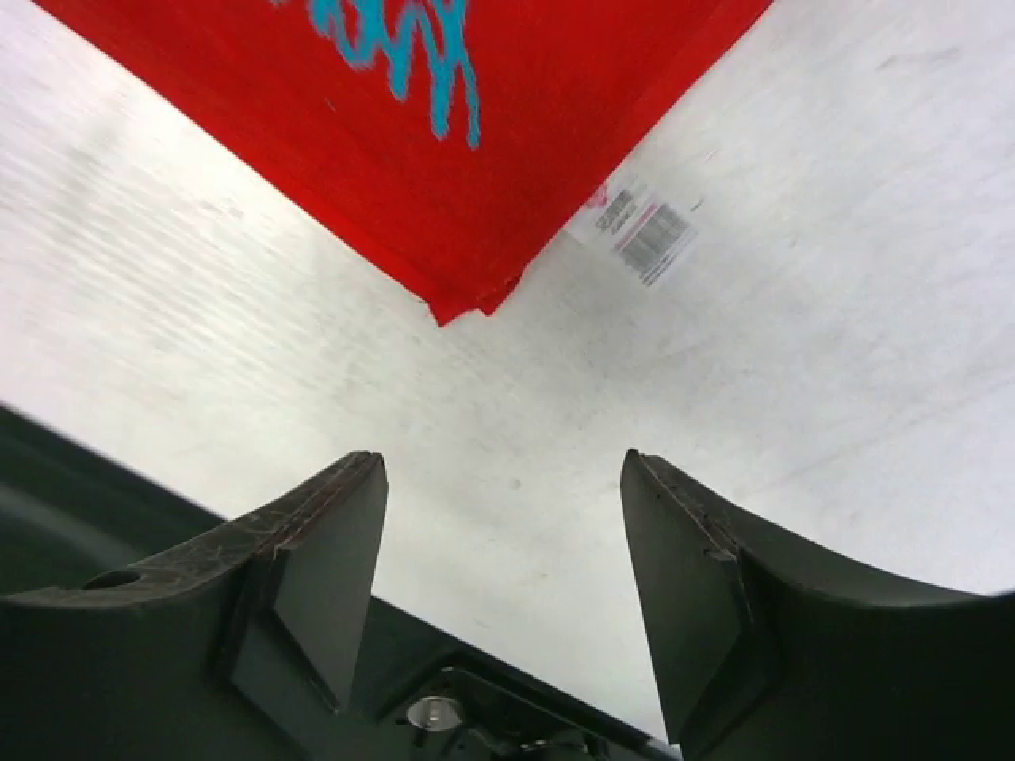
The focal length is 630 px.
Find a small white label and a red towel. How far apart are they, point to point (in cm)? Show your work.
Small white label: pixel (628, 222), depth: about 21.0 cm
Red towel: pixel (441, 130), depth: about 19.1 cm
Gap in the image plane: about 6.5 cm
Depth gap = 21.0 - 19.1 = 1.9 cm
Straight-line distance = sqrt(gap in the image plane^2 + depth gap^2) = sqrt(6.5^2 + 1.9^2) = 6.8 cm
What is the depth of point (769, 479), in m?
0.27
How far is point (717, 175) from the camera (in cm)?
20.3
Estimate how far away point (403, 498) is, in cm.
26.7
